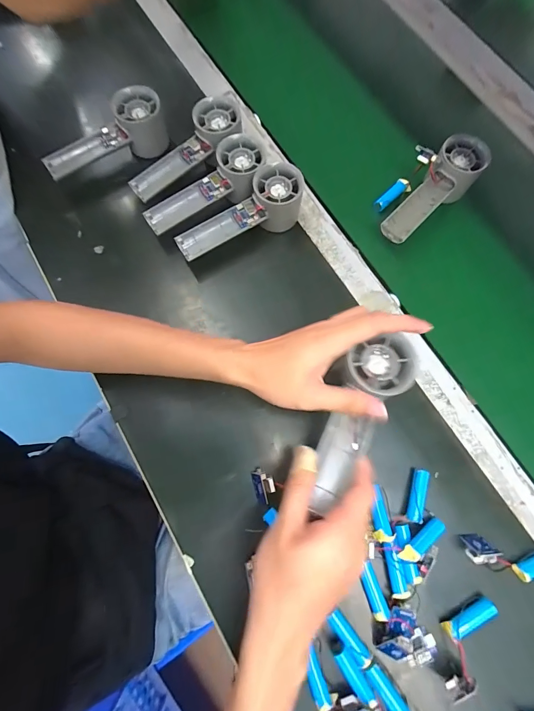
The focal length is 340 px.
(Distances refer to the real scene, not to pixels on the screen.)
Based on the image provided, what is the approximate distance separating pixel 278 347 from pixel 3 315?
24.1 cm

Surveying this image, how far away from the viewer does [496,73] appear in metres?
0.49

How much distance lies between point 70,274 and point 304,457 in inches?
13.76

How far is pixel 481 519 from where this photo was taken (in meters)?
0.34

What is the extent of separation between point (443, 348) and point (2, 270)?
2.285ft

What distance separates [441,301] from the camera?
0.59m

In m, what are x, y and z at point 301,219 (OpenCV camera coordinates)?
(0.044, -0.174, 0.430)

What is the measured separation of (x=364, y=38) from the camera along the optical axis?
0.66 meters

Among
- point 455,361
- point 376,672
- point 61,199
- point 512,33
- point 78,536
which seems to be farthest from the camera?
point 512,33

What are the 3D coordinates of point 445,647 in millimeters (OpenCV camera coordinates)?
(166, 271, 312)

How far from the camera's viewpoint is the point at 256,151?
394 millimetres

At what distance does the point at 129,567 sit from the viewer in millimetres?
429

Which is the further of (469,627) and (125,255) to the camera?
(125,255)

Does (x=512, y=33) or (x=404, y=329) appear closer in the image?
(x=404, y=329)

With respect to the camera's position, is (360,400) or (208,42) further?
(208,42)

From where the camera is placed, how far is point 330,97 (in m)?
0.81

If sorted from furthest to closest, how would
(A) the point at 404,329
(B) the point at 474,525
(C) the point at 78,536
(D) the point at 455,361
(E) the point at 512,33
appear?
(E) the point at 512,33 → (D) the point at 455,361 → (C) the point at 78,536 → (B) the point at 474,525 → (A) the point at 404,329

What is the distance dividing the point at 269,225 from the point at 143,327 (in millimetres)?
199

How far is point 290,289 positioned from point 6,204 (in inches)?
14.22

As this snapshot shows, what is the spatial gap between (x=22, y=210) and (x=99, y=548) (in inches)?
16.90

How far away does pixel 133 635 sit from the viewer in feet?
1.36

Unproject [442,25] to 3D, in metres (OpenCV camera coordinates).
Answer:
(0.281, -0.528, 0.537)

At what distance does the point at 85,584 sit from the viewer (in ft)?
1.19
